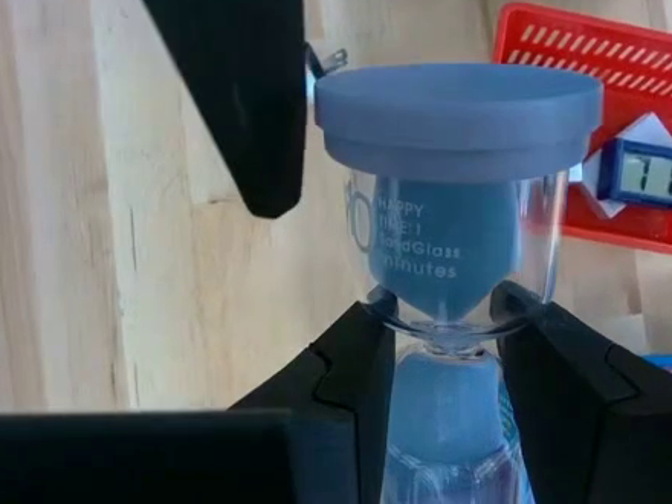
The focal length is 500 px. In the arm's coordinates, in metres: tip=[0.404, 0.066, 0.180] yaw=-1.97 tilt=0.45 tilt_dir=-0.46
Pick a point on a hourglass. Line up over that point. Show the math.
Hourglass: at (455, 245)
Going straight down, the gripper lands at: (454, 309)
Offset right in the image ≈ -0.004 m
Offset up in the image ≈ 0.012 m
Image right, in the arm's axes = (cos(yaw), sin(yaw)) = (cos(-1.97), sin(-1.97)) = (-0.389, -0.921)
Image up, in the arm's axes = (-sin(yaw), cos(yaw)) = (0.921, -0.389)
Move = offset right × image right + offset up × image up = -0.004 × (-0.389, -0.921) + 0.012 × (0.921, -0.389) = (0.013, -0.001) m
New position = tip + move = (0.404, 0.066) + (0.013, -0.001) = (0.417, 0.065) m
Length of the move = √(0.013² + (-0.001)²) = 0.013 m
Lined up to begin with (within 0.02 m)? 0.013 < 0.02, so yes
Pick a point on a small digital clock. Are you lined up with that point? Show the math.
Small digital clock: at (654, 171)
Going straight down, the gripper lands at: (454, 309)
Offset right in the image ≈ 0.135 m
Offset up in the image ≈ 0.063 m
Image right, in the arm's axes = (cos(yaw), sin(yaw)) = (cos(-1.97), sin(-1.97)) = (-0.389, -0.921)
Image up, in the arm's axes = (-sin(yaw), cos(yaw)) = (0.921, -0.389)
Move = offset right × image right + offset up × image up = 0.135 × (-0.389, -0.921) + 0.063 × (0.921, -0.389) = (0.006, -0.149) m
New position = tip + move = (0.404, 0.066) + (0.006, -0.149) = (0.410, -0.083) m
Length of the move = √(0.006² + (-0.149)²) = 0.149 m
Lined up (within 0.02 m)? 0.149 ≥ 0.02, so no
